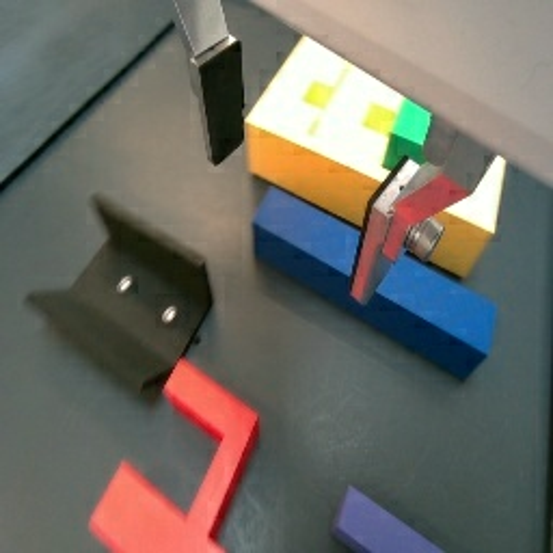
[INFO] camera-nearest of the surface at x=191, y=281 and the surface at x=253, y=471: surface at x=253, y=471
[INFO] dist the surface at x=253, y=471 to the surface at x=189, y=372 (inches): 2.8
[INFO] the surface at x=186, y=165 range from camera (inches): 15.0
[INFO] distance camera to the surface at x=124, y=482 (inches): 8.3
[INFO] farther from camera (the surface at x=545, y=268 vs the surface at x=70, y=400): surface at x=545, y=268
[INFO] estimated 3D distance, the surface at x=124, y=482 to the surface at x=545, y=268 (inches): 15.1
